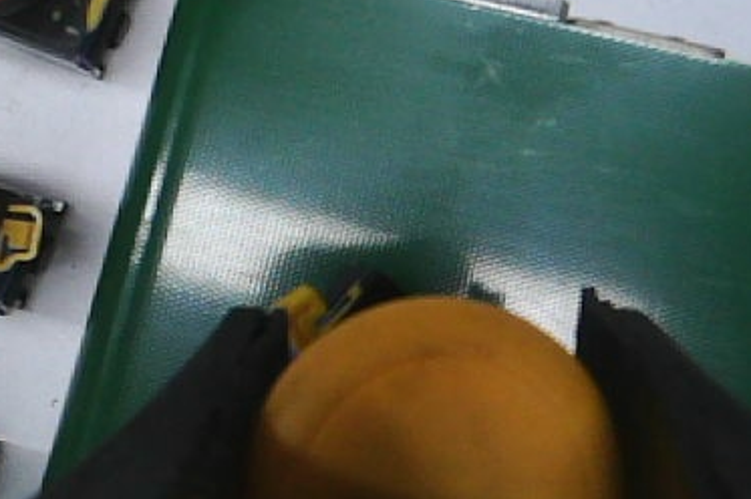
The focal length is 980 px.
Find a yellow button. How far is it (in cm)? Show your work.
Pixel: (435, 487)
Edge pixels: (248, 485), (621, 485)
Span in the image = 621 − 248 = 373 px
Physical span ≈ 3.8 cm
Distance = focal length × physical span ÷ span in the image = 980 × 3.8 ÷ 373 = 10.0 cm
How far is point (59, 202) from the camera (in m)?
0.254
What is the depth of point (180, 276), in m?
0.190
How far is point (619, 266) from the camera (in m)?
0.193
